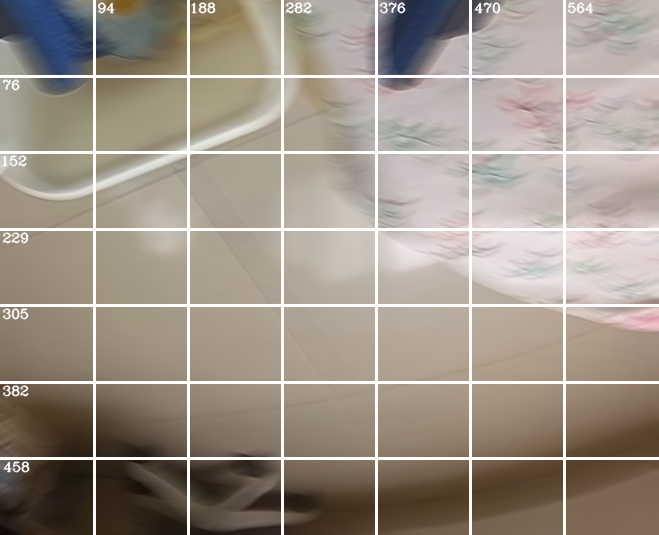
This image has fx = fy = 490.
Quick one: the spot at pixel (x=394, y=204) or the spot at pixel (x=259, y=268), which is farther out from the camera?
The spot at pixel (x=259, y=268)

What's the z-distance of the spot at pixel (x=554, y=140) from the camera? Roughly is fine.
282 mm

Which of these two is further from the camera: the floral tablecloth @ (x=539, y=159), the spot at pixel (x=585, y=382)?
The spot at pixel (x=585, y=382)

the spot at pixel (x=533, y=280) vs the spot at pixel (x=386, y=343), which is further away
The spot at pixel (x=386, y=343)

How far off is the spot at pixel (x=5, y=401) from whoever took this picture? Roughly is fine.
1082 mm

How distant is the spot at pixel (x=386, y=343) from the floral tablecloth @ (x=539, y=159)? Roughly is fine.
609 mm

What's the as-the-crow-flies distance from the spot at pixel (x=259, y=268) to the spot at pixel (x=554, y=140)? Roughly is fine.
527 mm

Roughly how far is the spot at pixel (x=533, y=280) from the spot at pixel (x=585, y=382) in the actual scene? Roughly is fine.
761 mm

